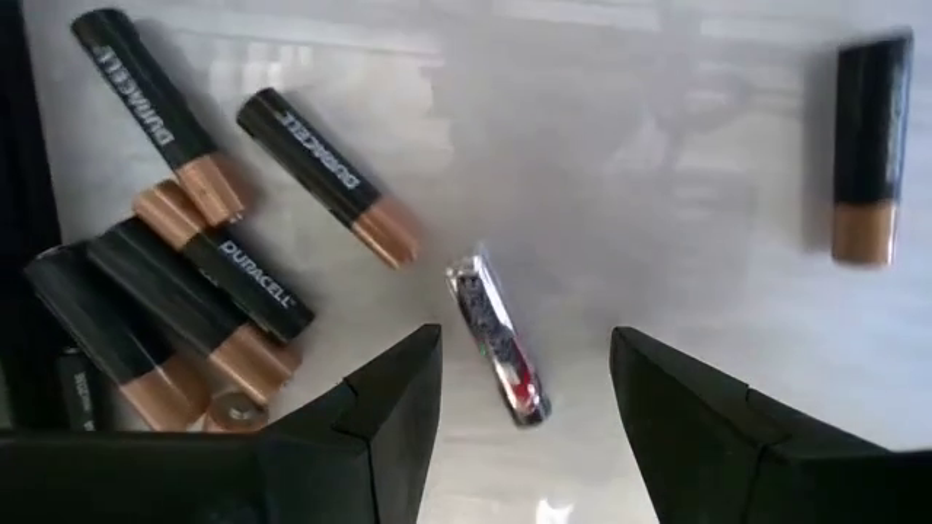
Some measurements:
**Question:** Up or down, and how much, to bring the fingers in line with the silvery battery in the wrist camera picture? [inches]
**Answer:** up by 0.1

